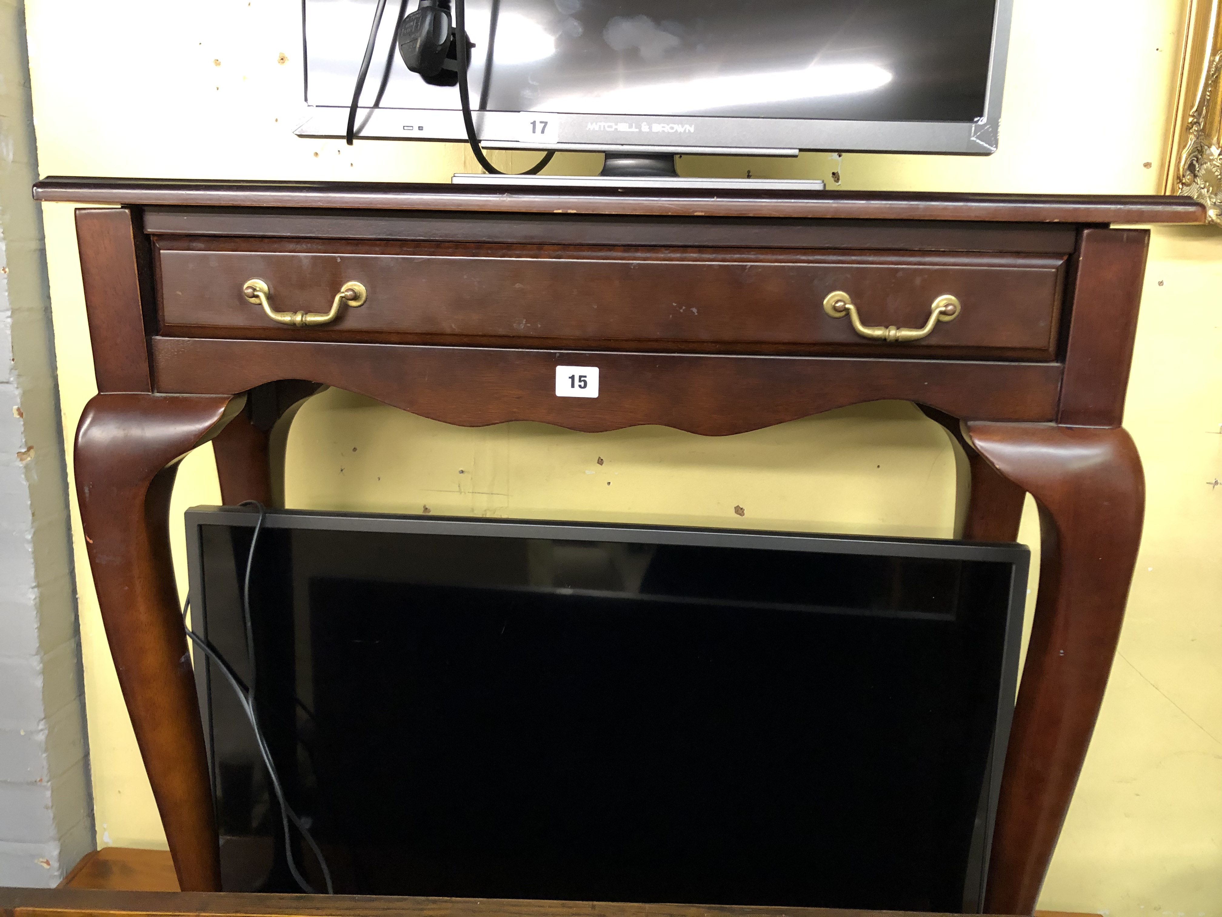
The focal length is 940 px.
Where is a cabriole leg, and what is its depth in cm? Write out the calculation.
Location: (148, 599)
Endpoints: (126, 394), (185, 889)
Size in pixels = sqrt((185 - 126)^2 + (889 - 394)^2) = 499 px
Actual size ≈ 43.8 cm
Distance from the camera = focal length * actual size / size in pixels = 940 * 43.8 / 499 = 82.5 cm
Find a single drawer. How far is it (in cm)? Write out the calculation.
Location: (620, 297)
Endpoints: (161, 285), (1060, 303)
Size in pixels = sqrt((1060 - 161)^2 + (303 - 285)^2) = 899 px
Actual size ≈ 72.3 cm
Distance from the camera = focal length * actual size / size in pixels = 940 * 72.3 / 899 = 75.6 cm
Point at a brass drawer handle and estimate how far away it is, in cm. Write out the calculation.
Location: (891, 331)
Endpoints: (824, 311), (956, 318)
Size in pixels = sqrt((956 - 824)^2 + (318 - 311)^2) = 132 px
Actual size ≈ 10.3 cm
Distance from the camera = focal length * actual size / size in pixels = 940 * 10.3 / 132 = 73.3 cm
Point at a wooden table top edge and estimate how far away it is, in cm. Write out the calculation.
Location: (623, 202)
Endpoints: (42, 193), (1196, 210)
Size in pixels = sqrt((1196 - 42)^2 + (210 - 193)^2) = 1154 px
Actual size ≈ 88.9 cm
Distance from the camera = focal length * actual size / size in pixels = 940 * 88.9 / 1154 = 72.4 cm
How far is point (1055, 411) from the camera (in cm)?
74.8
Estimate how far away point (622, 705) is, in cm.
96.3
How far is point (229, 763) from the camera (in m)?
1.009
